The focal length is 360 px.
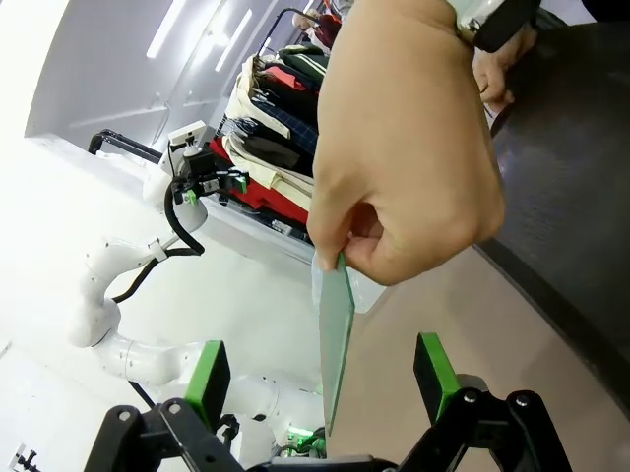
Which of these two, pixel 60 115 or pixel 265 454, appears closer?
pixel 265 454

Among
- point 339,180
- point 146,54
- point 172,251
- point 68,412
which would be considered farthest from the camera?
point 146,54

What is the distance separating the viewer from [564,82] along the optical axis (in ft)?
0.925

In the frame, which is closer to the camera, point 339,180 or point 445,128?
point 445,128

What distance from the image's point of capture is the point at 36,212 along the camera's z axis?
5.533 ft

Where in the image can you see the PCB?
(335,344)

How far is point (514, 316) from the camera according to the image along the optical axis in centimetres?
33.1

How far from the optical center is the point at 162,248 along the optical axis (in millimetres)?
828

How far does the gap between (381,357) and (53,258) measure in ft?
7.072

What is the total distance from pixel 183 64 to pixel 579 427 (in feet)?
14.120

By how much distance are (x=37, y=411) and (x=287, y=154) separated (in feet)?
9.193

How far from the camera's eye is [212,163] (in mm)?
679

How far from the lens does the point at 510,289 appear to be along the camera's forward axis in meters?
0.354

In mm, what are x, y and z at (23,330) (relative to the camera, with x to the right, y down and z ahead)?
(-2338, 692, 2093)

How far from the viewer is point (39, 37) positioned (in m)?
1.290

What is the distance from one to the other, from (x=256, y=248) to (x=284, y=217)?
11.11 inches

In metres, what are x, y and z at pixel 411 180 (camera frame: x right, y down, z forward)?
(0.040, -0.027, 0.143)

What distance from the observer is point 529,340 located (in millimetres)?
296
